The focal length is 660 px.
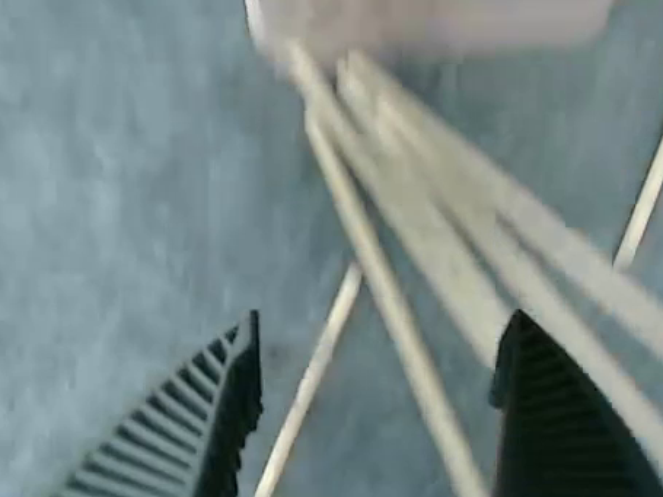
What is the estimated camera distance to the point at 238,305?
0.742 feet

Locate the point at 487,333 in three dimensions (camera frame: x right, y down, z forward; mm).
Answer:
(53, 29, 228)

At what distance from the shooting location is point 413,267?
22.5 centimetres

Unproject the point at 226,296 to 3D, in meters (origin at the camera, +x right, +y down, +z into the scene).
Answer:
(-0.036, 0.016, 0.226)

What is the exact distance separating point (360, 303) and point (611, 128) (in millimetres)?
102

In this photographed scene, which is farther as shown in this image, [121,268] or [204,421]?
[121,268]

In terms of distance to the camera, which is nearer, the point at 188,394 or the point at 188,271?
the point at 188,394

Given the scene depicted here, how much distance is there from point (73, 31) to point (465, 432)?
18.9cm

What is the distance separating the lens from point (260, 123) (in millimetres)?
222

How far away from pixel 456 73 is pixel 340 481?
0.475 feet

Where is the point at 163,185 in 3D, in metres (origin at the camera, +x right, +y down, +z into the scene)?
(-0.057, -0.021, 0.223)

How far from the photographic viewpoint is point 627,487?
0.289 ft

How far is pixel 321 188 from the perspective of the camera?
0.734ft

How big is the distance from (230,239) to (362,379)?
0.217 ft

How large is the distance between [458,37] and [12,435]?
0.665 ft

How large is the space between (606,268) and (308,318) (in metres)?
0.103

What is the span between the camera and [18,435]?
0.228 m

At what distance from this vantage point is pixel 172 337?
227 millimetres

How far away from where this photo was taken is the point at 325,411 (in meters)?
0.229

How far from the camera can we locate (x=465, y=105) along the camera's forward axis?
221 millimetres

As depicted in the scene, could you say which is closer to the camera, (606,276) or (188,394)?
(188,394)
